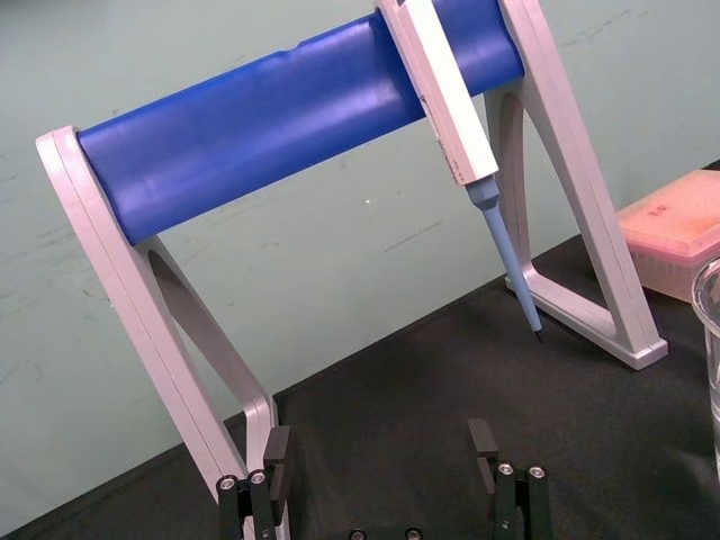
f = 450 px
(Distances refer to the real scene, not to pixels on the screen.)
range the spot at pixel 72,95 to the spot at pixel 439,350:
55.2 centimeters
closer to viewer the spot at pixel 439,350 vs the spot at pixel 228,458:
The spot at pixel 228,458
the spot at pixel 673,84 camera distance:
77.4 centimeters
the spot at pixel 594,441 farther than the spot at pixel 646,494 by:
3.9 centimeters
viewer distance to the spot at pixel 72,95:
56.1 centimeters
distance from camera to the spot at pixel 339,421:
36.2 centimeters
